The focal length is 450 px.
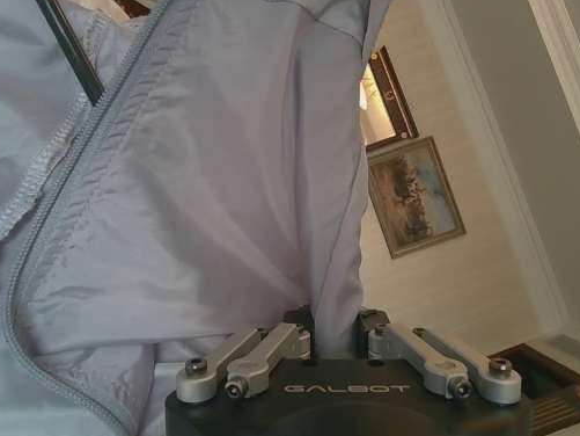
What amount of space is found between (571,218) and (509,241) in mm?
608

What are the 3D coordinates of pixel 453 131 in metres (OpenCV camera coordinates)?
(1.297, -0.686, 3.535)

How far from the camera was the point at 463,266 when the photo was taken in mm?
3519

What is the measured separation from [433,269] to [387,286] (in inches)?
15.37

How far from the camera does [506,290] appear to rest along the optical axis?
350.0 centimetres

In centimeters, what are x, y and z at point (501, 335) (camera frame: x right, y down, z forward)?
(167.2, 92.8, 349.5)

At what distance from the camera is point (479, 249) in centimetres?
351.5

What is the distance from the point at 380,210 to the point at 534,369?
1.60 metres

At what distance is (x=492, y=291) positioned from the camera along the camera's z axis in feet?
11.50

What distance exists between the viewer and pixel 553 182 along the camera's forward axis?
2.99 meters

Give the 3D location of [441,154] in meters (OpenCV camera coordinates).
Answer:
(1.203, -0.501, 3.538)

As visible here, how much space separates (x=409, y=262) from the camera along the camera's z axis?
3541 mm

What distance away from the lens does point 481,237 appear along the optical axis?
11.534 feet

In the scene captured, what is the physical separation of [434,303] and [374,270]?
0.54m

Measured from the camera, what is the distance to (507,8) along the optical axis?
9.150 feet

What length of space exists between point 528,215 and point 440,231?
0.70 meters

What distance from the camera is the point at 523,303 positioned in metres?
3.49

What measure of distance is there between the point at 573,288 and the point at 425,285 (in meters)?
1.07
